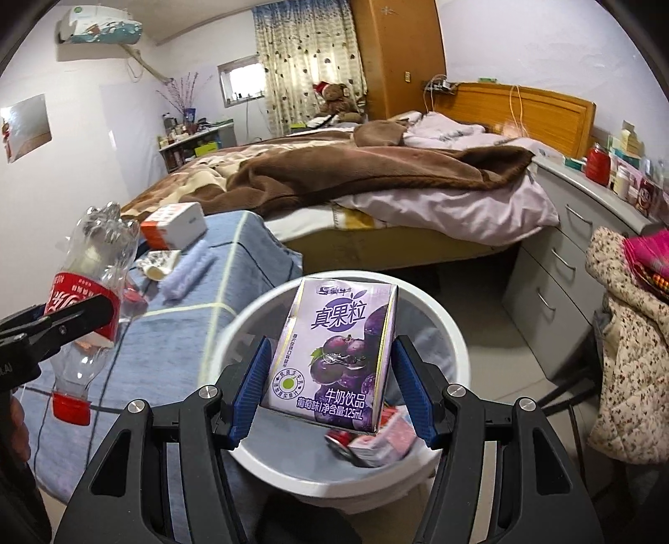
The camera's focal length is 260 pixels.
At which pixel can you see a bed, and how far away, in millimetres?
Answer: (376,180), 625 millimeters
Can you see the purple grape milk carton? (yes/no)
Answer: yes
